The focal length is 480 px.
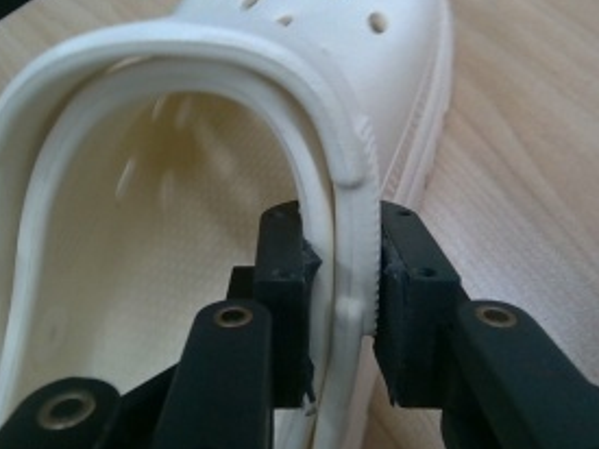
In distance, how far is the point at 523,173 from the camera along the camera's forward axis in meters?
0.165

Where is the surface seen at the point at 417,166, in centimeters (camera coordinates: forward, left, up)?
(16.0, -4.0, 2.0)

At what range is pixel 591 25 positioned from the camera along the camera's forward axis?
183mm

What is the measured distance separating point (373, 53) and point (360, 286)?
0.180ft

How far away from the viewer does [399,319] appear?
0.077m

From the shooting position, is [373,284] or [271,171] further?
[271,171]

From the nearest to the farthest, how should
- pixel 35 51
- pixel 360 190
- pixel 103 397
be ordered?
pixel 103 397
pixel 360 190
pixel 35 51

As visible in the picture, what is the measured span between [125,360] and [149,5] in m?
0.193

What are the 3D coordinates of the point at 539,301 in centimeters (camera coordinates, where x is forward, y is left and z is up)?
(14.7, -7.4, -2.4)

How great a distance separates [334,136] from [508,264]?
10.4 cm

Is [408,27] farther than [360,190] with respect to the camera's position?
Yes

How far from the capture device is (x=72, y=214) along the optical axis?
10.0 centimetres

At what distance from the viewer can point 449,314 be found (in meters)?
0.073

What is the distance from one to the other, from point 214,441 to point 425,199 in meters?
0.136

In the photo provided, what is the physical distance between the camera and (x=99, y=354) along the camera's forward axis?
13.9cm

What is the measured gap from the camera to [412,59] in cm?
13.0

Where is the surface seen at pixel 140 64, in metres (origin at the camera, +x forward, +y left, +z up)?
(0.078, 0.027, 0.027)

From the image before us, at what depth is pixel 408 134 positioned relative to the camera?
0.433ft

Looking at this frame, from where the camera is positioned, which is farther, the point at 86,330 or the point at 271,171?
the point at 271,171

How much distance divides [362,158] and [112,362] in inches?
4.29

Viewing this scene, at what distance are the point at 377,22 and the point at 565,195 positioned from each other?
91 millimetres

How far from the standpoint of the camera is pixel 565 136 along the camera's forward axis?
0.167 m

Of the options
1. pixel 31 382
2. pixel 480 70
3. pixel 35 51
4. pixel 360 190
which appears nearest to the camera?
pixel 360 190
